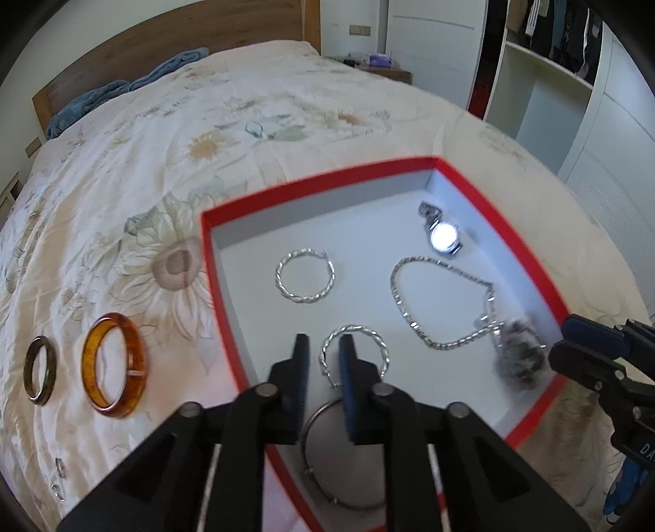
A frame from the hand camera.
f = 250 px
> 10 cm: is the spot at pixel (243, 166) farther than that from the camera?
yes
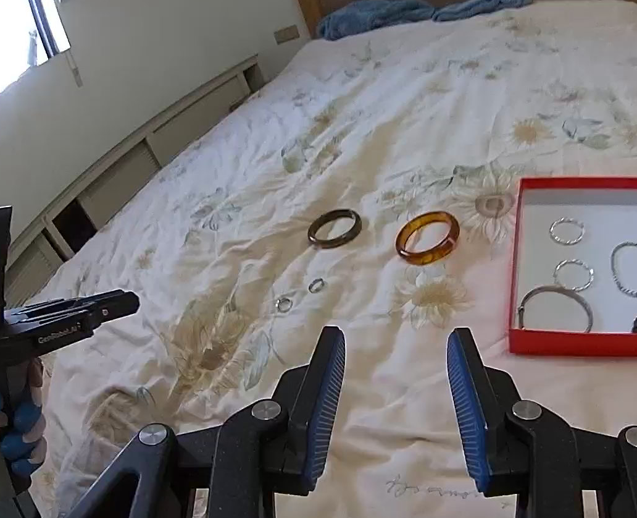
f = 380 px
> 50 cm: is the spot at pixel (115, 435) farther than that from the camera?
no
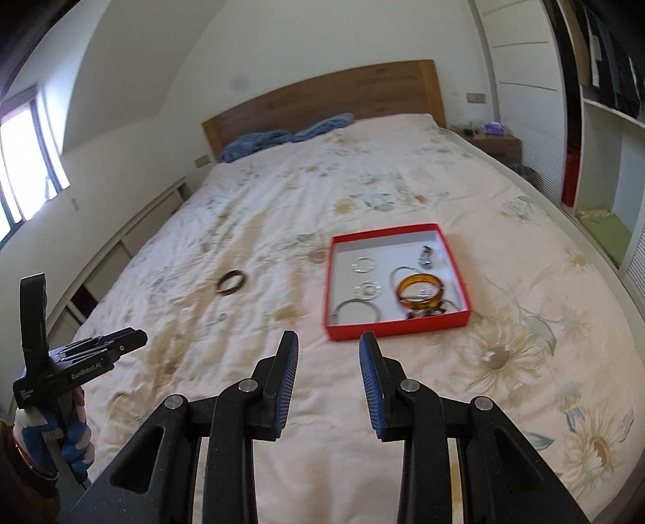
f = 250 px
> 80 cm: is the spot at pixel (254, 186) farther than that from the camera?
yes
